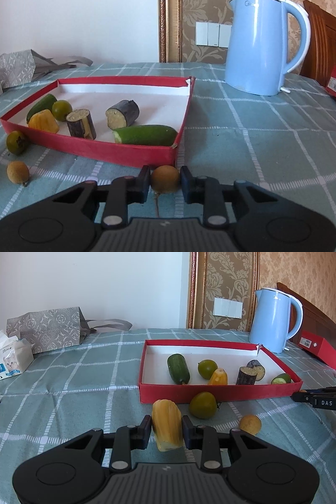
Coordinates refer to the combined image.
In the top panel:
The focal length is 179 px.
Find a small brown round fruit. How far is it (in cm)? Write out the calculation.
Position in the image: (165, 178)
Edge pixels: (163, 165), (167, 193)
Span in the image = sqrt((167 - 163)^2 + (193 - 165)^2) = 28 px
Physical span ≈ 2.1 cm
Distance from the camera = focal length * physical span / span in the image = 179 * 2.1 / 28 = 13.4 cm
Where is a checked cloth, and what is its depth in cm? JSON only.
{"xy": [254, 142], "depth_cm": 21.6}
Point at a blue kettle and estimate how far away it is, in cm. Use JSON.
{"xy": [263, 44], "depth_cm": 30.8}
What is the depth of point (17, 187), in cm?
14.7
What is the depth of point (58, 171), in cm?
17.6
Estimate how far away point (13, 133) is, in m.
0.186
